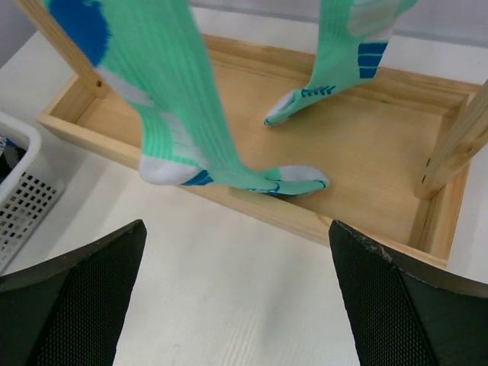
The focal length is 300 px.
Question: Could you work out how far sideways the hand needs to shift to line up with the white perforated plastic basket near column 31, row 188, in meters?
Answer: left 0.272

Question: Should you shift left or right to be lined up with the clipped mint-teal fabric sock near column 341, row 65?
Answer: right

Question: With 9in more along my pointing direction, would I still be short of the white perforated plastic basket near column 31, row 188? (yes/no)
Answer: No.

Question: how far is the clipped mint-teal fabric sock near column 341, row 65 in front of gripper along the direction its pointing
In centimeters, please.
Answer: 21.5

